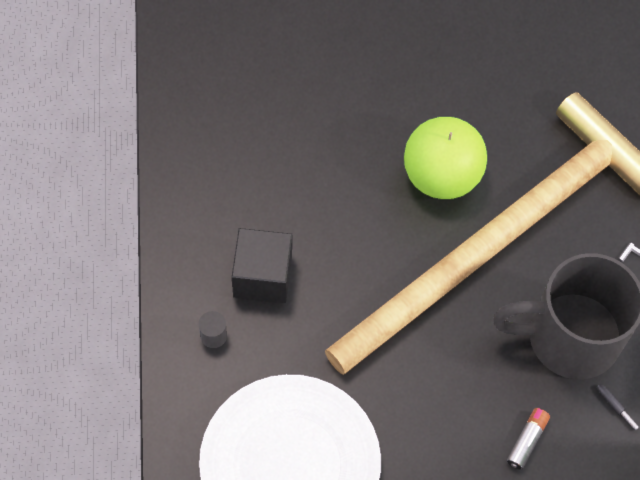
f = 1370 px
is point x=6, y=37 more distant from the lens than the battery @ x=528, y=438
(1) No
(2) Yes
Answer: 2
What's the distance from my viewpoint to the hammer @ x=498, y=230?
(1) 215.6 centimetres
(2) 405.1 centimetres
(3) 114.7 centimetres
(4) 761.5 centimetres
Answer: 3
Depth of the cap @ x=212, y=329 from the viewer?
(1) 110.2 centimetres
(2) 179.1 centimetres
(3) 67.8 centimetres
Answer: 1
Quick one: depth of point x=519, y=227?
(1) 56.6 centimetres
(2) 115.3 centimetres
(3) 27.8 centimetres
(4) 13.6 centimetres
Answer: 2
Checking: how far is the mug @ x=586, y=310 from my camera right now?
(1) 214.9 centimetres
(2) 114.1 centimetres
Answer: 2
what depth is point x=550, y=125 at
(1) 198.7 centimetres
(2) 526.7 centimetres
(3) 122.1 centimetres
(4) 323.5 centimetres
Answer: 3
